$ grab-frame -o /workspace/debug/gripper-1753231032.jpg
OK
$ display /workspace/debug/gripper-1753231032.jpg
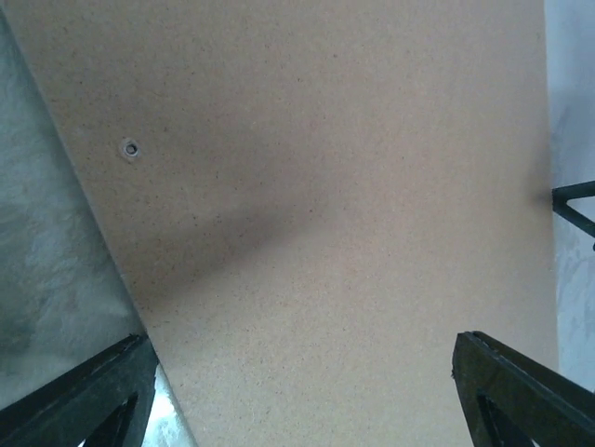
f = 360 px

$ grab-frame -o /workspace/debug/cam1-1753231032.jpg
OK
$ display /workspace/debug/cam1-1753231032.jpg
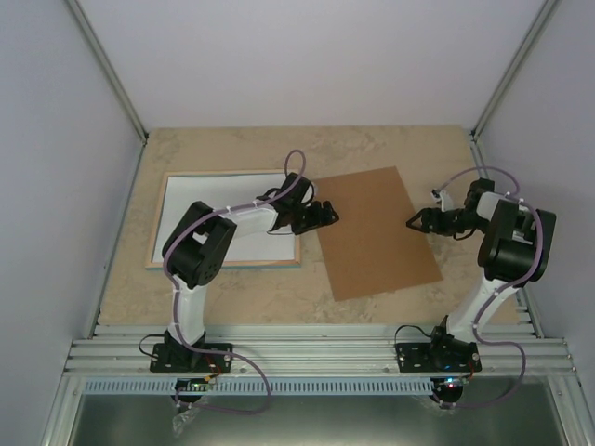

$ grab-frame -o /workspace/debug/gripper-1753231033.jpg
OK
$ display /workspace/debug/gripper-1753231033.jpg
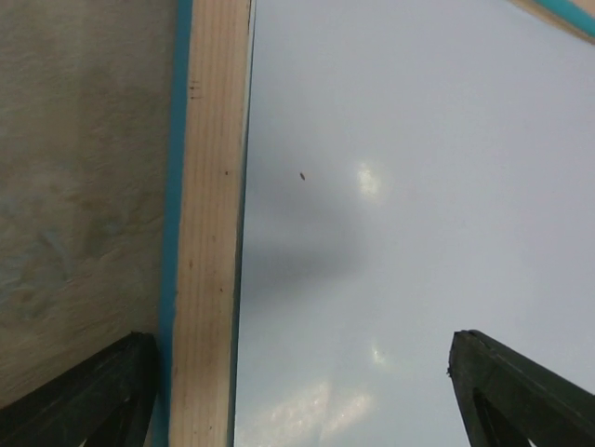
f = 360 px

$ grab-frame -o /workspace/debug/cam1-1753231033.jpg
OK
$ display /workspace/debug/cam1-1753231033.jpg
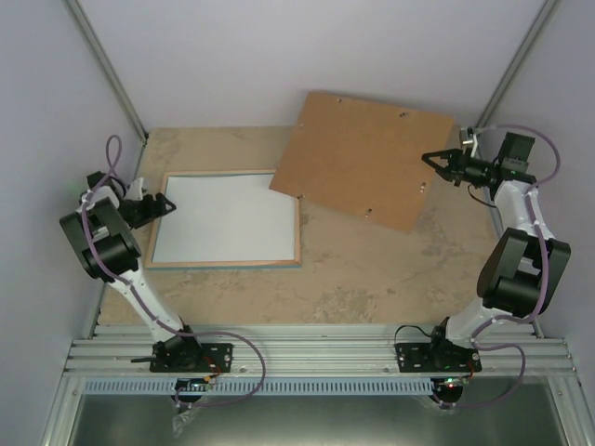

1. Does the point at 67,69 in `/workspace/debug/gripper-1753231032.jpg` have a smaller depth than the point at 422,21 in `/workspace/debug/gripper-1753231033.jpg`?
Yes
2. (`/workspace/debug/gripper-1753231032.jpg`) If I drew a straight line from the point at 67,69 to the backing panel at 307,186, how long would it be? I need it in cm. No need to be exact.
8 cm
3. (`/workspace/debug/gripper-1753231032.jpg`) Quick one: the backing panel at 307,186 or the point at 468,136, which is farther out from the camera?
The point at 468,136
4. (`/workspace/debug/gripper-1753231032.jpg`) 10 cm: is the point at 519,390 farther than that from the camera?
No
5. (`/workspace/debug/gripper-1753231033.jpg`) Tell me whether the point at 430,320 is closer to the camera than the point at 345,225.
No
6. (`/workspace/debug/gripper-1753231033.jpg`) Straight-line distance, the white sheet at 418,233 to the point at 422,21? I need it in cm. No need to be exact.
9 cm
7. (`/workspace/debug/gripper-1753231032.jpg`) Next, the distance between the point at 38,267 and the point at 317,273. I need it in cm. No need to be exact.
9 cm
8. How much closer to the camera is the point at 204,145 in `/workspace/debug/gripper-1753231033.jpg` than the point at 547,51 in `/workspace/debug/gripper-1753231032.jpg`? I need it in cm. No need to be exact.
18 cm
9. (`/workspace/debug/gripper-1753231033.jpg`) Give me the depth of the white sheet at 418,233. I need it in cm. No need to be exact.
15 cm
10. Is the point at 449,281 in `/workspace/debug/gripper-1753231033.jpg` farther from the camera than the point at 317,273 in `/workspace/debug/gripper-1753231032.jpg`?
Yes
